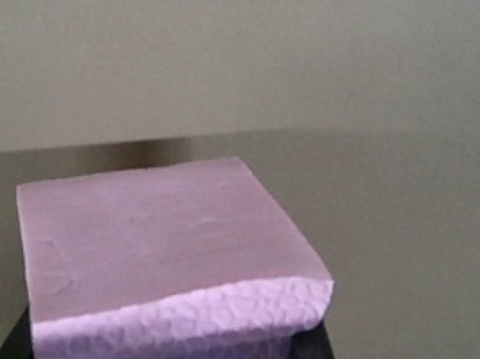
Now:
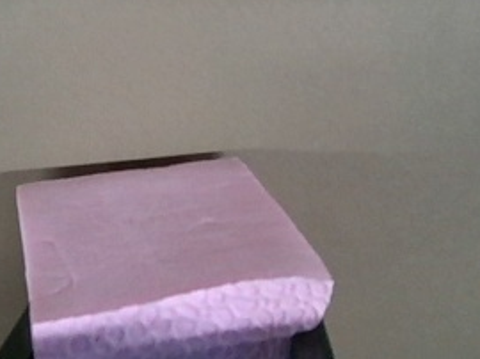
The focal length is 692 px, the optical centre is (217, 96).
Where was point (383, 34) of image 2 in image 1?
[388, 34]
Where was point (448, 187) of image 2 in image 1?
[450, 183]
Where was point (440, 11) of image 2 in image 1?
[444, 13]
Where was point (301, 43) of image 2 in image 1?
[310, 41]
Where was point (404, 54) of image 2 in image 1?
[409, 53]
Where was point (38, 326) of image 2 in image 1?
on the gripper
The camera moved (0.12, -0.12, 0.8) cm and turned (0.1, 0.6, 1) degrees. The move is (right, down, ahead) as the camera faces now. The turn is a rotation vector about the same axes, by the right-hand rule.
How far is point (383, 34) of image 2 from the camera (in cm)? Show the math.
Same point in image 1: (388, 34)
Lens distortion: small
Without the rotation = (388, 34) rotated by (-0.1, -0.6, -1) degrees = (379, 32)
Parallax in x = 379 - 383 = -4 px, too small to triangulate
Depth by eye ≈ 19.5 cm
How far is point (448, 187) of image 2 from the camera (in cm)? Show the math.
Same point in image 1: (450, 183)
Lens distortion: small
Without the rotation = (450, 183) rotated by (-0.1, -0.6, -1) degrees = (443, 180)
Parallax in y = 180 - 187 = -7 px, too small to triangulate
Depth by eye ≈ 21.5 cm
